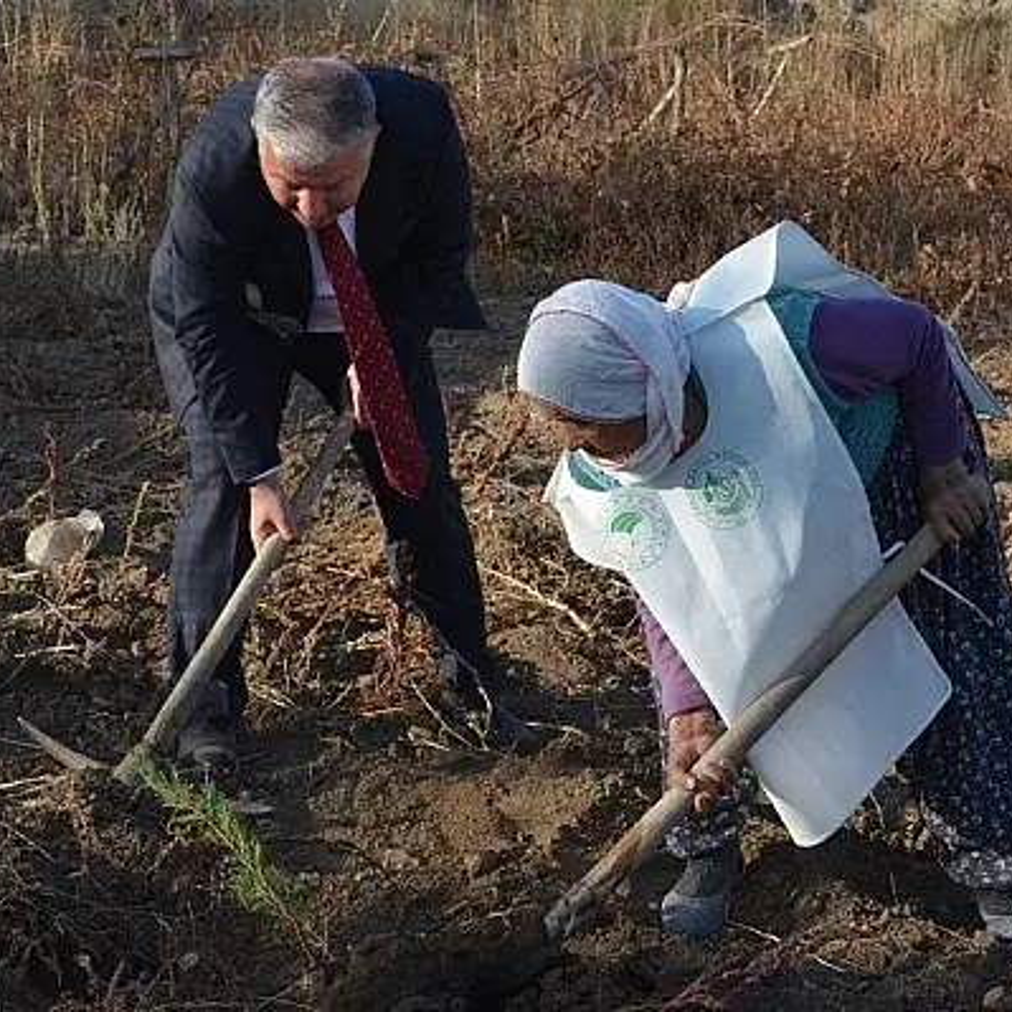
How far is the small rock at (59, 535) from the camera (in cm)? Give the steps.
Endpoints: (24, 553), (105, 524)
Physical span ≈ 21.8 cm
Apparent span = √((105 - 24)² + (553 - 524)²) = 86 px
Focal length ≈ 1960 px
Distance from the camera = focal length · physical span / apparent span = 1960 · 21.8 / 86 = 496.8 cm
